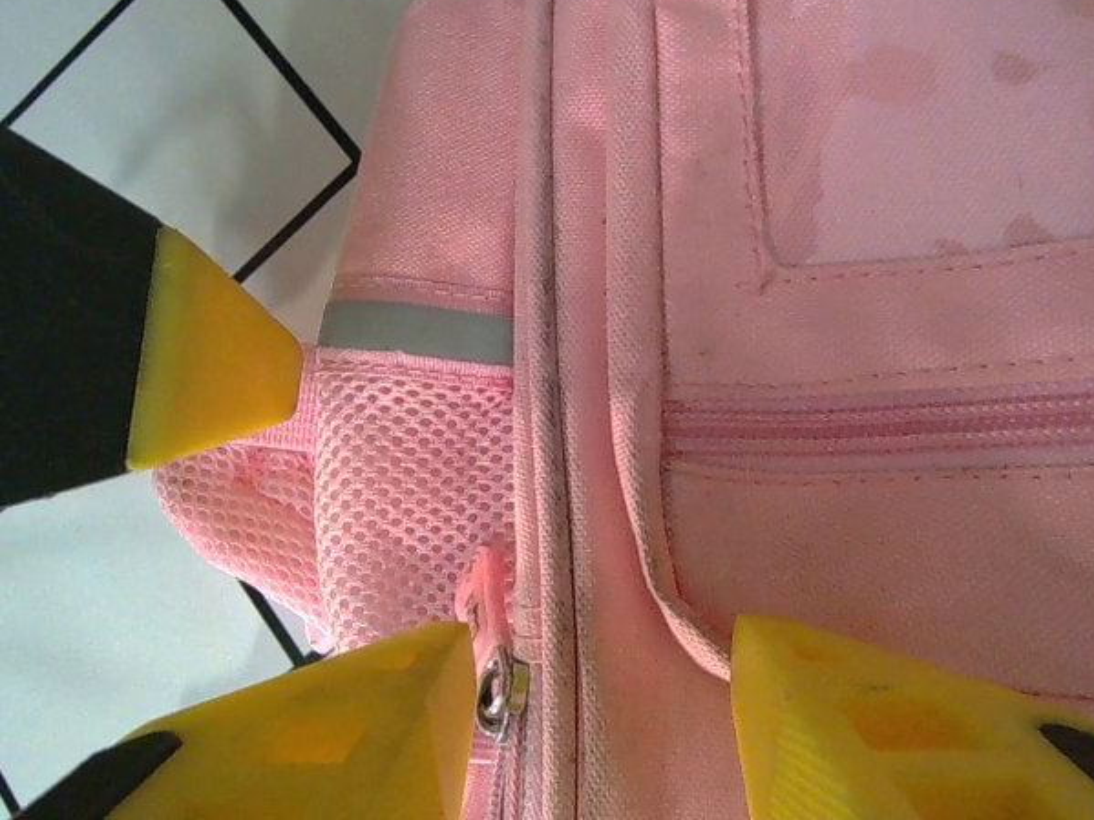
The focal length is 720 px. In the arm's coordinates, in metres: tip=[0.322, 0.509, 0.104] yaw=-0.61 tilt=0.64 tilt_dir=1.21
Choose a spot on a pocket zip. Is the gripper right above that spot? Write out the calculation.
Pocket zip: pixel (914, 426)
Spot straight below the gripper: (634, 614)
Gap right in the image ≈ 0.049 m
Gap up in the image ≈ 0.031 m
Image right, in the arm's axes = (cos(yaw), sin(yaw)) = (cos(-0.61), sin(-0.61)) = (0.820, -0.573)
Image up, in the arm's axes = (-sin(yaw), cos(yaw)) = (0.573, 0.820)
Move = gap right · image right + gap up · image up = 0.049 · (0.820, -0.573) + 0.031 · (0.573, 0.820) = (0.058, -0.003) m
Target = tip + move = (0.322, 0.509) + (0.058, -0.003) = (0.380, 0.506) m
Distance to move = √(0.058² + (-0.003)²) = 0.058 m
Lined up (within 0.02 m)? 0.058 ≥ 0.02, so no
